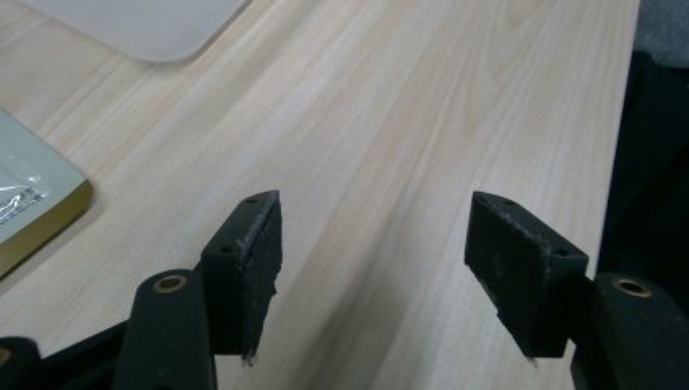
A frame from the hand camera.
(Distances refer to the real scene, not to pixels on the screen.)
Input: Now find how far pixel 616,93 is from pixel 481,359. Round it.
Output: 16 cm
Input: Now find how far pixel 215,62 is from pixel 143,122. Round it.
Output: 4 cm
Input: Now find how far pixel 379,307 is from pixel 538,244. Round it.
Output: 7 cm
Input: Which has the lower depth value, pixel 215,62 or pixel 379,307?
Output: pixel 379,307
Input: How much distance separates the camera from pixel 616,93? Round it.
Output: 19 cm
